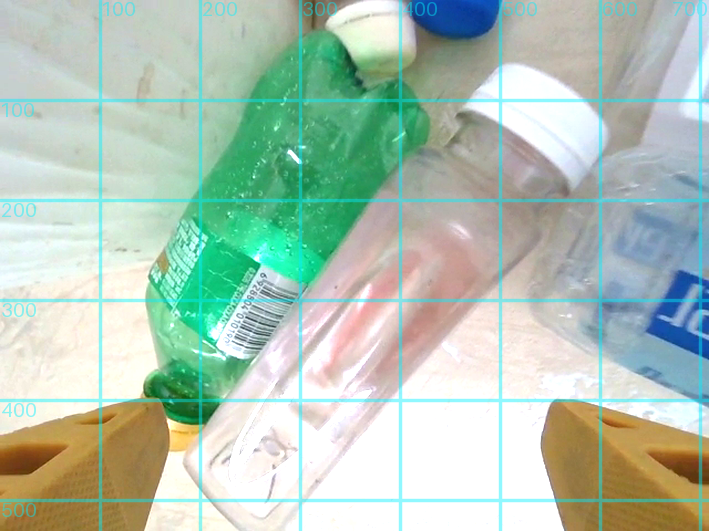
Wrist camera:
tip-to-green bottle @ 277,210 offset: left 2 cm, up 3 cm, forward 6 cm
